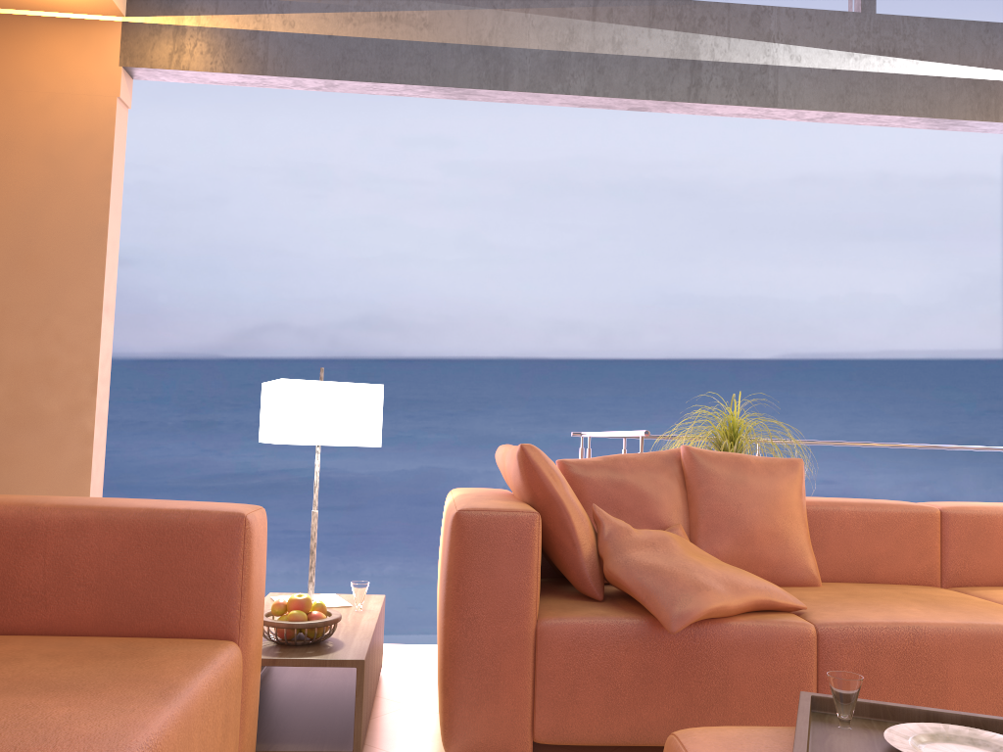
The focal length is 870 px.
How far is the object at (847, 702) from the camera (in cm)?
154.3
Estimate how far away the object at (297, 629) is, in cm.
240.7
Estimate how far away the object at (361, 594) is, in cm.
284.2
